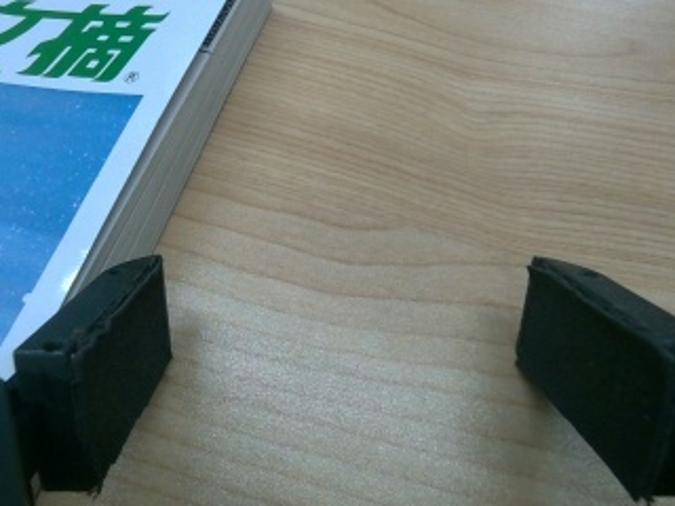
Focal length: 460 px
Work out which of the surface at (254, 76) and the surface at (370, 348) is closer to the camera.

The surface at (370, 348).

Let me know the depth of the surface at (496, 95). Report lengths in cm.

14.5 centimetres.

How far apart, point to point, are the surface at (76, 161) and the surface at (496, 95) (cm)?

12.0 centimetres.

